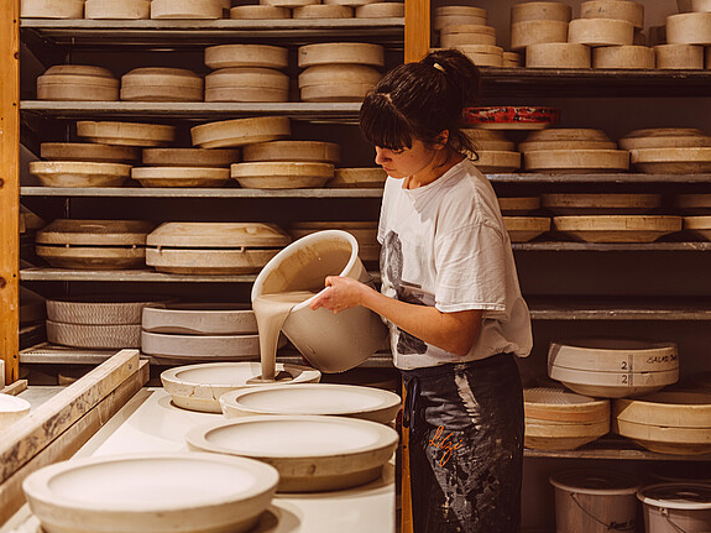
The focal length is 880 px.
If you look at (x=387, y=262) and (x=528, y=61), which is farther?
(x=528, y=61)

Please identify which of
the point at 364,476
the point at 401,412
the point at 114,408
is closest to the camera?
the point at 364,476

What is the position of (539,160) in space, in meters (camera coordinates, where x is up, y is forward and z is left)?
(0.37, 3.07, -0.64)

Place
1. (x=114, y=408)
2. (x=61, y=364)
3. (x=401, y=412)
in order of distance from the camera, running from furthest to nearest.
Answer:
(x=61, y=364)
(x=401, y=412)
(x=114, y=408)

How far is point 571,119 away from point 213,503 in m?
2.84

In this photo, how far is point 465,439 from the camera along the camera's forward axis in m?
1.96

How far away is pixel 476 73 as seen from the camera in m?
1.89

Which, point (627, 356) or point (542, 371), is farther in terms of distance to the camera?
point (542, 371)

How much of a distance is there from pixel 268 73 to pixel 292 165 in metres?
0.36

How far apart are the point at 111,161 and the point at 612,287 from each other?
2.04 meters

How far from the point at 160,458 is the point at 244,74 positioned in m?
1.97

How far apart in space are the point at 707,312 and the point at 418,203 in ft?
5.26

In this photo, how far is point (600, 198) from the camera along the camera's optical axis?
3.06 meters

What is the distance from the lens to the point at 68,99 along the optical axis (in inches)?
123

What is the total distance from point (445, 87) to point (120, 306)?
1753 mm

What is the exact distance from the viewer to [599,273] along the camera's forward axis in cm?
363

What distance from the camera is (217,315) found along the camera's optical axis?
299 cm

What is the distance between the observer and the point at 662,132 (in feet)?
10.2

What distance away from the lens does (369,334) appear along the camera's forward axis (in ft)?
6.72

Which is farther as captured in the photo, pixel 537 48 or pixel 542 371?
pixel 542 371

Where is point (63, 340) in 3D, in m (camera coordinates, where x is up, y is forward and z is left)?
(-0.27, 3.18, 1.05)

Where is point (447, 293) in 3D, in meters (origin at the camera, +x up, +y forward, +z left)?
(-0.06, 1.79, -0.19)

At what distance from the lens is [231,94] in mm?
3067
